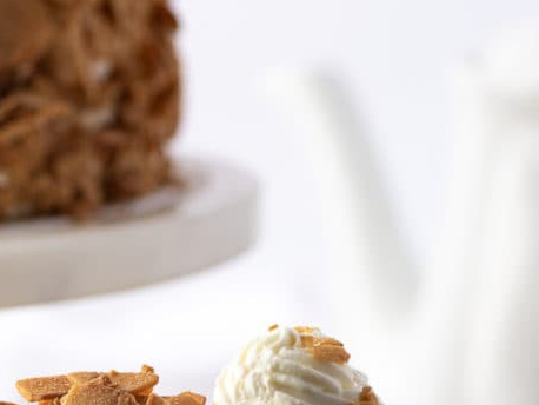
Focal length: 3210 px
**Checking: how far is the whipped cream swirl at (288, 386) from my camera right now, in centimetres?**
69.1 centimetres

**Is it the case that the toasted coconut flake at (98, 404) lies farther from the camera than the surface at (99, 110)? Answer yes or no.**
No

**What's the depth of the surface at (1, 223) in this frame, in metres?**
0.900 metres

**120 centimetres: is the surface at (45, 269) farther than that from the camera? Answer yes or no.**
No

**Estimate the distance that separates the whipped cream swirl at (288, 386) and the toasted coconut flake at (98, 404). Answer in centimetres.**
4.2 centimetres

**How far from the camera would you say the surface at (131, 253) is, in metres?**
0.884 metres

